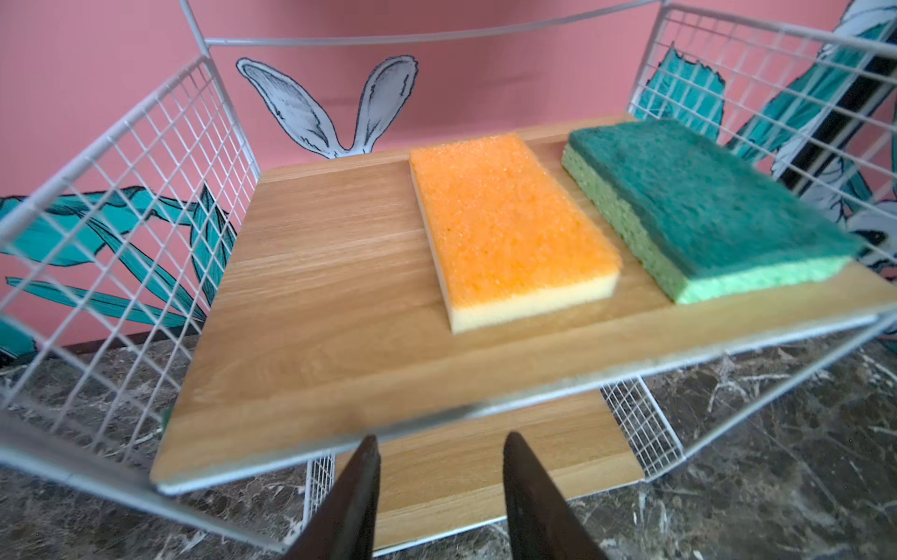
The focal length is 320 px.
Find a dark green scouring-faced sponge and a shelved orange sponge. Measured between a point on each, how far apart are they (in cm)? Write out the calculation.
Dark green scouring-faced sponge: pixel (717, 230), depth ≈ 12.9 cm
Shelved orange sponge: pixel (524, 257), depth ≈ 12.7 cm
Gap in the image plane ≈ 8.0 cm
Depth gap = 12.9 − 12.7 = 0.2 cm
Total distance = √(gap in the image plane² + depth gap²) = √(8.0² + 0.2²) = 8.0 cm
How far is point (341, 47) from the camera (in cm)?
30.0
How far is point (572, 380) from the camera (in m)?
0.12
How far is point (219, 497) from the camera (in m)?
0.31
